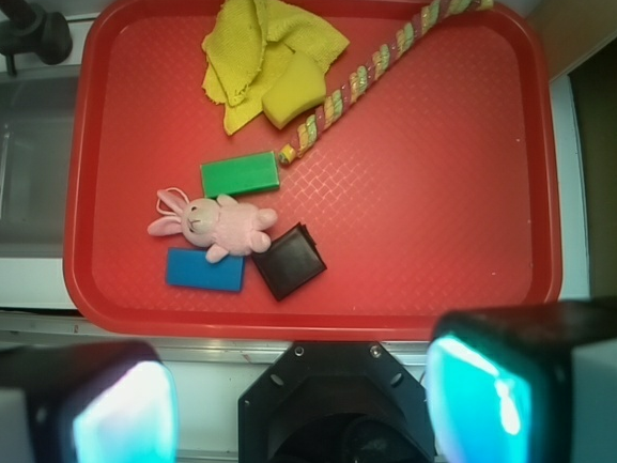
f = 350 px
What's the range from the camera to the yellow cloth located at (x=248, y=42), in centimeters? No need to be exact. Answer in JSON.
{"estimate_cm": 29}

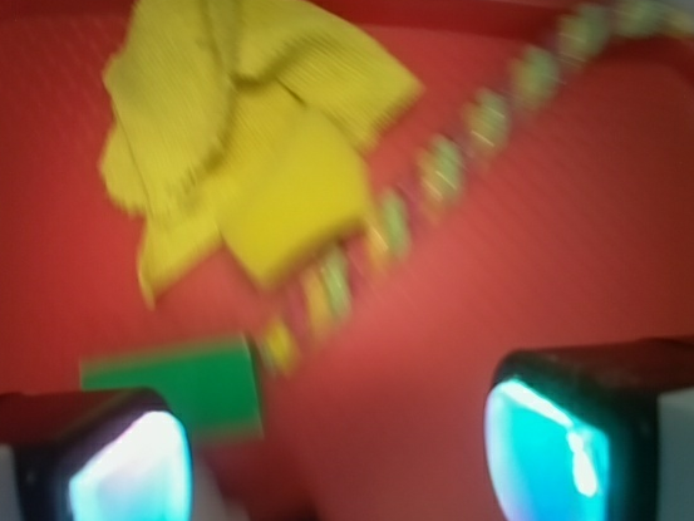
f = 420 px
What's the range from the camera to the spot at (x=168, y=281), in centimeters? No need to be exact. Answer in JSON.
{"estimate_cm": 17}

